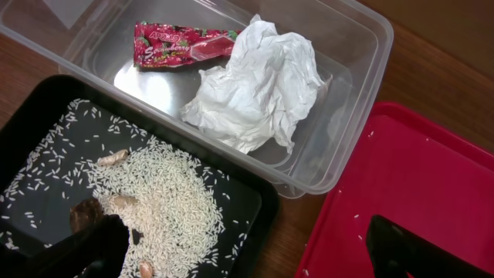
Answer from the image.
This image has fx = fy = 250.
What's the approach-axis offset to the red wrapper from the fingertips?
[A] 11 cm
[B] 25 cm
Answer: [B]
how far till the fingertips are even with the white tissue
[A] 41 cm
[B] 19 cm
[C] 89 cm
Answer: [B]
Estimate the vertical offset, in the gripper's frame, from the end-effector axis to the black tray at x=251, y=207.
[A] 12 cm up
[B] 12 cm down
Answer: [B]
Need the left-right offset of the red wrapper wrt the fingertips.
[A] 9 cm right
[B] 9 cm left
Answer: [B]
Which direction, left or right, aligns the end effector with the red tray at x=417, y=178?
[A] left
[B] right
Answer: [B]
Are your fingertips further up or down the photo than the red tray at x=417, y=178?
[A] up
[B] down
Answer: [B]
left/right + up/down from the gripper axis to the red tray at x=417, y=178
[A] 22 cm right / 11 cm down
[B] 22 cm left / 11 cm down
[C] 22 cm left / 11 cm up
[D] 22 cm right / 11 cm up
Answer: [A]
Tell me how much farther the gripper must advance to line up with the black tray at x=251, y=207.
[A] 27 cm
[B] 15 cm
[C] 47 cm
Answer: [B]
